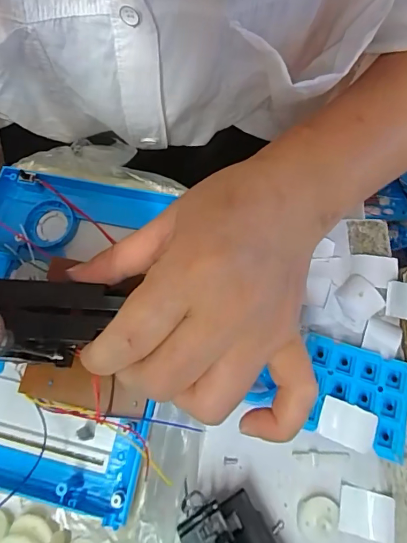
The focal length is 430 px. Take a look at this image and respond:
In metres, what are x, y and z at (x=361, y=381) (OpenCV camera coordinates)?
(0.090, 0.059, 0.259)

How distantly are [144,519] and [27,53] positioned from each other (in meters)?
0.238

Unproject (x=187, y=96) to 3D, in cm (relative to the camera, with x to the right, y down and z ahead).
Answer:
(-1.0, -10.6, 23.9)

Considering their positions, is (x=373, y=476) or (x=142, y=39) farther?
(x=373, y=476)

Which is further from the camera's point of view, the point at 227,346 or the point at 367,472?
the point at 367,472

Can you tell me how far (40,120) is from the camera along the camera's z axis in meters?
0.282

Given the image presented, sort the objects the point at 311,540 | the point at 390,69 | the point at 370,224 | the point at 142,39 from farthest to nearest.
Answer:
the point at 370,224 → the point at 311,540 → the point at 390,69 → the point at 142,39

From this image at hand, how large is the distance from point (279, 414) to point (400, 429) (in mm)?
97

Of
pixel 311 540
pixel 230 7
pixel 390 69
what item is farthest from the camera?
pixel 311 540

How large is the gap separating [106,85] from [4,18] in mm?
59

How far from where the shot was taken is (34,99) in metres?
0.251

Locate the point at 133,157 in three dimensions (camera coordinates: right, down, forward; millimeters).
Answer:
(-49, -82, 287)

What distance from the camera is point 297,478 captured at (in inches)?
10.11

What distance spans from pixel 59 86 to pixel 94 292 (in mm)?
120

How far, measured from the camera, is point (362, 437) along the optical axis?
24.9cm

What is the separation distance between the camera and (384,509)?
243mm

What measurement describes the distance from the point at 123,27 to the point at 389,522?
286 millimetres

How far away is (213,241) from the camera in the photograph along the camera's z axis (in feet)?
0.577

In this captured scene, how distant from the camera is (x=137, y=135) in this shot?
26.1 centimetres

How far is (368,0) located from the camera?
204mm

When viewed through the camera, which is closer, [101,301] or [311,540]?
[101,301]

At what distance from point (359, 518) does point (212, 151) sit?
257mm

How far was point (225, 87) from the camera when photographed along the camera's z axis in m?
0.241
